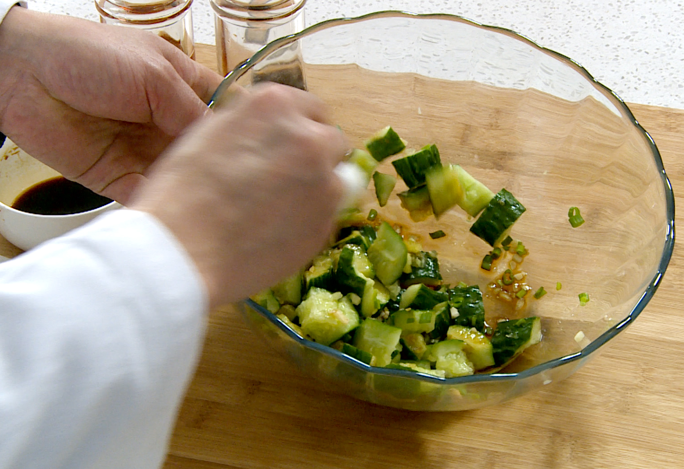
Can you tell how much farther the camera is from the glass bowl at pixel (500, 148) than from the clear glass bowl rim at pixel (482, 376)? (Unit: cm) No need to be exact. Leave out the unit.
18
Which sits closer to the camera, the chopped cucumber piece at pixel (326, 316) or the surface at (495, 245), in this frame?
chopped cucumber piece at pixel (326, 316)
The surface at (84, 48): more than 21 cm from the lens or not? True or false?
true
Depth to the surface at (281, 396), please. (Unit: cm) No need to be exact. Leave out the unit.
54
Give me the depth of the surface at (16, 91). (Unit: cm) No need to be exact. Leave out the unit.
55
